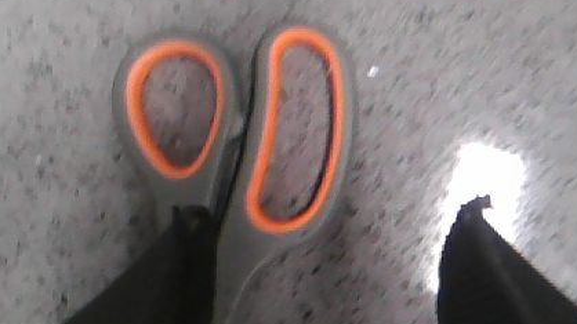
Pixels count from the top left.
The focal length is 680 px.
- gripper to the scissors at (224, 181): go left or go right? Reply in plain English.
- With respect to the fingers, the scissors at (224, 181) is located on the left.
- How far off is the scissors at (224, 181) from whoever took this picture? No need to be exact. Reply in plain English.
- The range from the camera to the scissors at (224, 181) is 8 inches.
